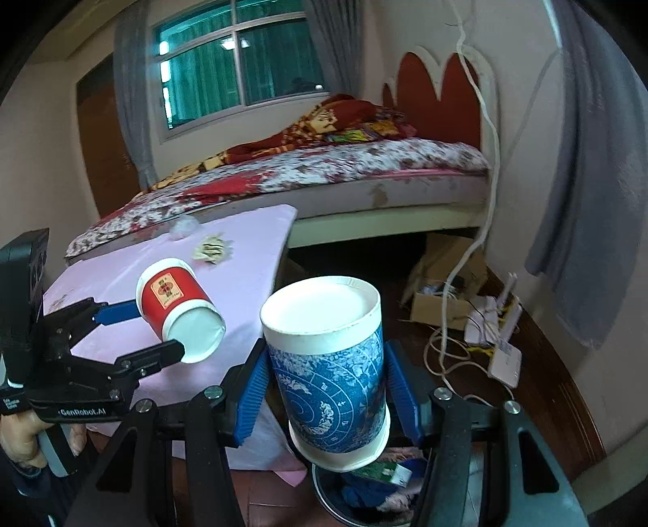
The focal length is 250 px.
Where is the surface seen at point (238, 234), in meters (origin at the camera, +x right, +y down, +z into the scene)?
(-0.203, -0.103, 0.543)

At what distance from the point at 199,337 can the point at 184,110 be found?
2542 millimetres

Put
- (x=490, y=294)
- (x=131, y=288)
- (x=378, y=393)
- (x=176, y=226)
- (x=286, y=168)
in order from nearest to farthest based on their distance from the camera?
1. (x=378, y=393)
2. (x=131, y=288)
3. (x=176, y=226)
4. (x=286, y=168)
5. (x=490, y=294)

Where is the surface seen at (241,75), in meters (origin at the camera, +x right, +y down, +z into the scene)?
(-0.748, -1.786, 1.538)

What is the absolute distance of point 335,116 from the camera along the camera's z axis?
1.249m

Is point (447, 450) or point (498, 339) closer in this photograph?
point (447, 450)

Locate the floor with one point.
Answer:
[539, 365]

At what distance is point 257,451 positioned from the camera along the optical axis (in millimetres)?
359

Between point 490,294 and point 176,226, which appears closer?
point 176,226

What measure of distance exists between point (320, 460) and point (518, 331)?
2.941ft

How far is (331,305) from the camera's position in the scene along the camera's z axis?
0.104 metres

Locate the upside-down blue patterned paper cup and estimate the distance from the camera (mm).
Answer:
[328, 377], 88 mm

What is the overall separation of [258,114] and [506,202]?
1973mm

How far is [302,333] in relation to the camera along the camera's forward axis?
86 millimetres

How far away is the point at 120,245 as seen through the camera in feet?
2.411

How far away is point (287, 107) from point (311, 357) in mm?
2242

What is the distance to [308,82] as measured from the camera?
5.539ft

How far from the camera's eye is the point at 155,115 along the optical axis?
1569 millimetres

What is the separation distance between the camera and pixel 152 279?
0.580 ft
